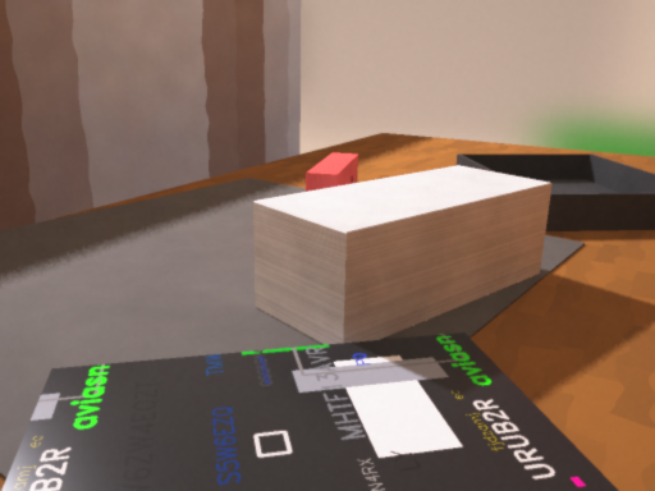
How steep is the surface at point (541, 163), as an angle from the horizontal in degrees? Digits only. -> 90
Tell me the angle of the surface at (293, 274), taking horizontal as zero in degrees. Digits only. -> 90
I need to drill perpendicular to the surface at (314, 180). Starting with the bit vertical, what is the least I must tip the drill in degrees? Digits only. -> 89
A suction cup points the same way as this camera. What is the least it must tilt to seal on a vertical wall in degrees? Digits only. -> 18
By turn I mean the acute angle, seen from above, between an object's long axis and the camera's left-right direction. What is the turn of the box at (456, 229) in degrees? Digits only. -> 41
